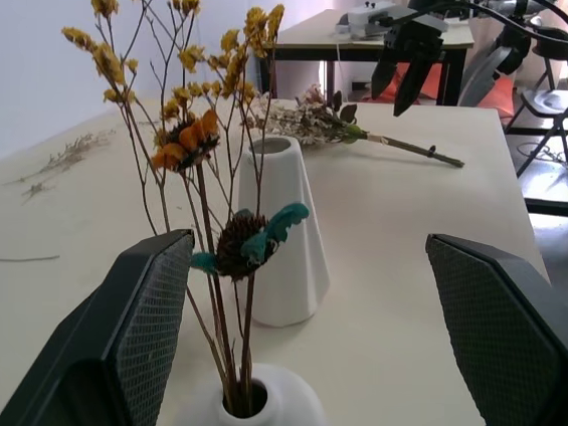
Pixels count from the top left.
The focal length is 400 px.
Prompt: What's the range from the camera to pixel 329,170? Report lengths in cm. Tell me briefly.
Response: I'd say 59.2cm.

Prompt: Which lies at a shorter distance from the camera: pixel 462,193 or pixel 290,379? Tell me briefly.
Response: The nearer one is pixel 290,379.

Prompt: Pixel 493,206 or pixel 348,116, farther from camera? Tell me briefly.
Response: Probably pixel 348,116.

Prompt: Distance of pixel 302,316 from the lens? Report lengths in cm. Tell me briefly.
Response: 32.9cm from the camera.

Prompt: Judging from the image, how far is pixel 302,316 from pixel 329,170? Report lengths in cm. Tell me briefly.
Response: Estimated: 30.6cm.

